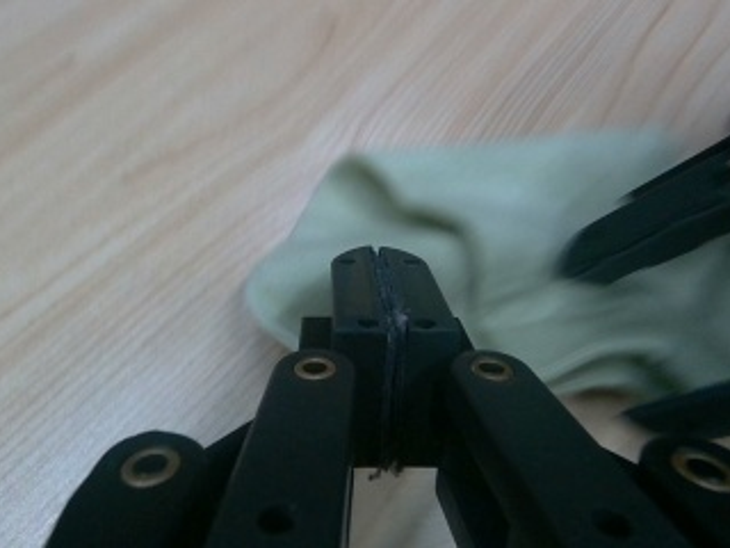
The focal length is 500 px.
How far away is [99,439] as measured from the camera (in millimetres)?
115

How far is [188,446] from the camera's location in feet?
0.196

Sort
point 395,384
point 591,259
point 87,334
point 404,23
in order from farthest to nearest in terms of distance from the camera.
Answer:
point 404,23, point 87,334, point 591,259, point 395,384

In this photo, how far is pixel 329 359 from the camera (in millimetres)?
74

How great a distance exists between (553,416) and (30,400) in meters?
0.121

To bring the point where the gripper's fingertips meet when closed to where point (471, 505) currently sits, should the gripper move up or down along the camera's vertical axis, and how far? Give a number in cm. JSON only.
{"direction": "down", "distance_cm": 2.4}

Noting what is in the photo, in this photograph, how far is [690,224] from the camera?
92 mm

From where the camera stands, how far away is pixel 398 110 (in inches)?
6.49

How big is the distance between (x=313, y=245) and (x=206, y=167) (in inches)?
2.05

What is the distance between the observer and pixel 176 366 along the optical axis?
0.405 ft

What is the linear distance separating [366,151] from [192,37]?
85 mm

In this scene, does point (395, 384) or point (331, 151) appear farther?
point (331, 151)

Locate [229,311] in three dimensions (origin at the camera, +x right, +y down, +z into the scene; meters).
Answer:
(-0.037, 0.010, 0.131)

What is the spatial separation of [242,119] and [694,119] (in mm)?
146

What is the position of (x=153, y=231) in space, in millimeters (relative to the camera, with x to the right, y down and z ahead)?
(-62, -12, 141)

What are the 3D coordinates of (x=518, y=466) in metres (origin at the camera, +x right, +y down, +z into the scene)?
(0.017, 0.021, 0.055)

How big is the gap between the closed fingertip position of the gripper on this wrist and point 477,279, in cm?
2.6

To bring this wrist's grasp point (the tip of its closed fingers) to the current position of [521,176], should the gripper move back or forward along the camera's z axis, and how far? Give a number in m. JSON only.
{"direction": "forward", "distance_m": 0.029}

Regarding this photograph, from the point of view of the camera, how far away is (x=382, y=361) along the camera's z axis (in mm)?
78

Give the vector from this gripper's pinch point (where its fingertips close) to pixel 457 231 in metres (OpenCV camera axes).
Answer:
(0.022, -0.018, 0.012)

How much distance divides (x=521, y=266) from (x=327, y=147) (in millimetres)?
72

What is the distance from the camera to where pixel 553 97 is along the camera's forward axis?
0.169 m

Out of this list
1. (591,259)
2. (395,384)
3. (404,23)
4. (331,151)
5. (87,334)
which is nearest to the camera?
(395,384)

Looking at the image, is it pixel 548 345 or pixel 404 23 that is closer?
pixel 548 345

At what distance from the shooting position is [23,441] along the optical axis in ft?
0.373

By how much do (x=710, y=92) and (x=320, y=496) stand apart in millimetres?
190

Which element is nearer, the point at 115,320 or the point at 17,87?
the point at 115,320
